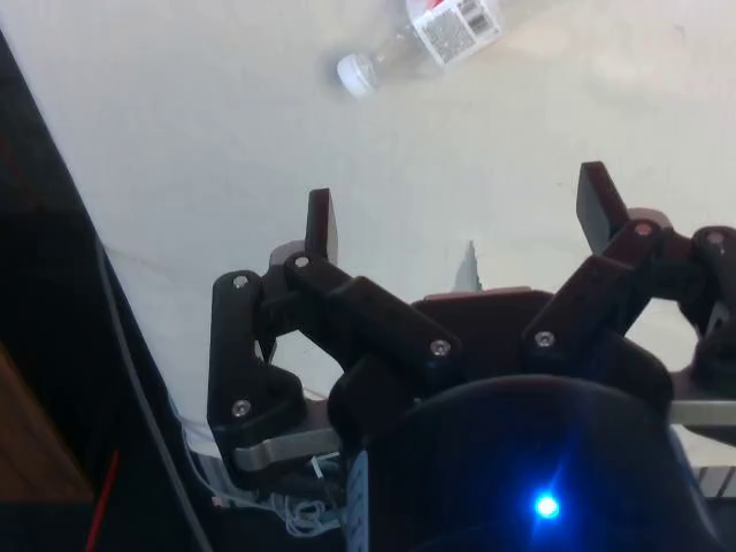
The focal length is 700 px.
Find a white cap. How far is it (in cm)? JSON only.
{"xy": [353, 68], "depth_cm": 52.6}
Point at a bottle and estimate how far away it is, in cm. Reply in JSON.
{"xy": [445, 31], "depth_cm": 48.2}
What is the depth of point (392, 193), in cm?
65.6
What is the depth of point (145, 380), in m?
0.90
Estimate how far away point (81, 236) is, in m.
1.56
